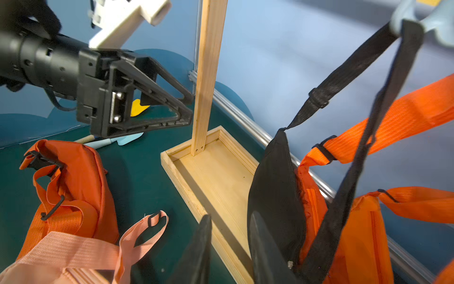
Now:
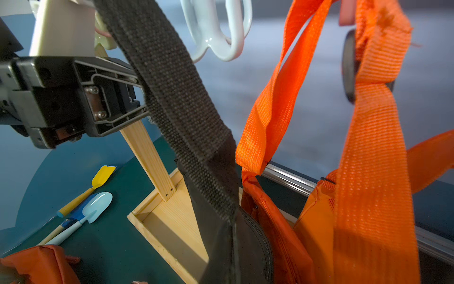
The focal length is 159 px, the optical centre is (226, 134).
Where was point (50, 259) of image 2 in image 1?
[90, 159]
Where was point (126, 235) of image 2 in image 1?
[152, 169]
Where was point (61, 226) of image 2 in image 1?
[92, 136]
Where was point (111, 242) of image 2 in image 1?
[138, 170]
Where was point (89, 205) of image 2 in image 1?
hidden
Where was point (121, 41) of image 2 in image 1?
moved
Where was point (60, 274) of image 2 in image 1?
[100, 176]
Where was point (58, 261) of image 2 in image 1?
[98, 164]
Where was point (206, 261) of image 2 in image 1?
[224, 221]
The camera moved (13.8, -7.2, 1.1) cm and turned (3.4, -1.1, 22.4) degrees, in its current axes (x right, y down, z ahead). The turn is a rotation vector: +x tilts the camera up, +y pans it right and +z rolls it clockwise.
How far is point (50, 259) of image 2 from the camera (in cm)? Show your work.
Same point in image 1: (90, 159)
Lens distortion: small, but non-square pixels can throw off triangulation
Depth ~ 36.4 cm
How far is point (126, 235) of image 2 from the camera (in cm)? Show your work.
Same point in image 1: (152, 169)
Lens distortion: small, but non-square pixels can throw off triangulation
Depth ~ 46.8 cm
